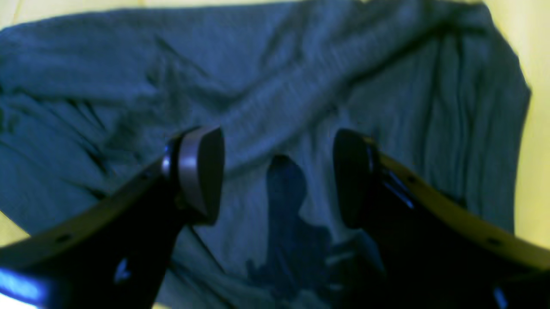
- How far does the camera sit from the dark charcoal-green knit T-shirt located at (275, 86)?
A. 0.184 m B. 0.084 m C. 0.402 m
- A.
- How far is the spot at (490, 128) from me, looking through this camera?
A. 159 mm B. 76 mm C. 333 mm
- A.
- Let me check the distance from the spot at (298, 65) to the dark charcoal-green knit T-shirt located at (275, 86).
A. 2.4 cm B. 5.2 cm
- A.
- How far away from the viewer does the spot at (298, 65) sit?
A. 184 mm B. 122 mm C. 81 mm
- A.
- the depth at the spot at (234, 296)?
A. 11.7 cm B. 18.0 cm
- B.
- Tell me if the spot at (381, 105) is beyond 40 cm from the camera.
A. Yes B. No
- B.
